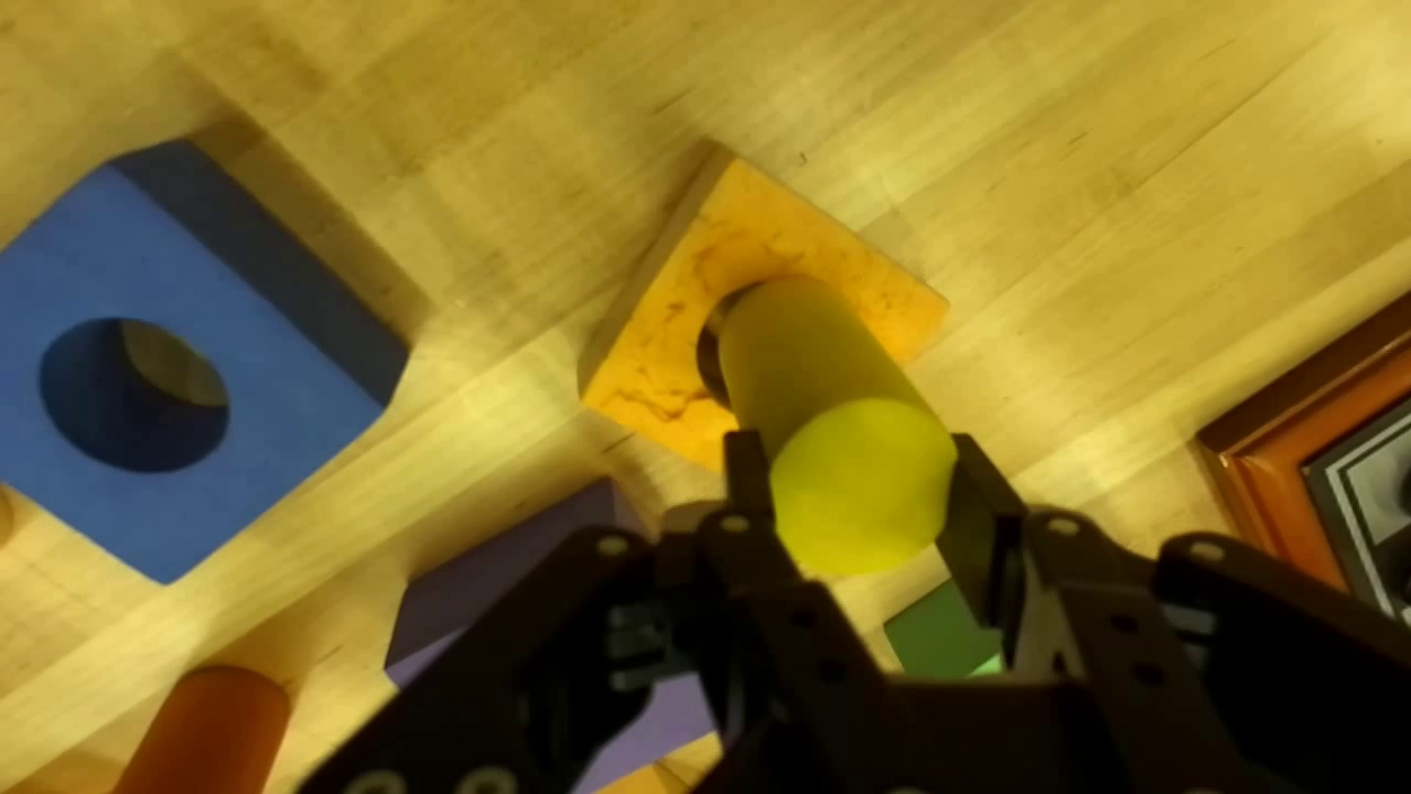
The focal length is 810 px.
[request] Is the purple block at (453, 593) to the right of the square block at (746, 235) or to the left of it, in the image?
Options: left | right
[reply] left
[request] Which direction, right or left, would a robot push the yellow cylindrical block at (860, 448) to get it to the blue block at (154, 249)?
Options: left | right
[reply] left
[request] Is the width of the yellow cylindrical block at (860, 448) too great for fingers that open to 2 cm?
Options: No | Yes
[reply] Yes
[request] The yellow cylindrical block at (860, 448) is where the purple block at (453, 593) needs to go. Does it have to move closer to the camera or farther from the camera?
Options: farther | closer
[reply] closer
[request] Please state whether the square block at (746, 235) is down or up from the purple block at (453, 593) in the image frame.
Options: up | down
[reply] up
[request] Using the yellow cylindrical block at (860, 448) as the origin, is the purple block at (453, 593) up or down along the image's vertical axis?
Options: up | down
[reply] down
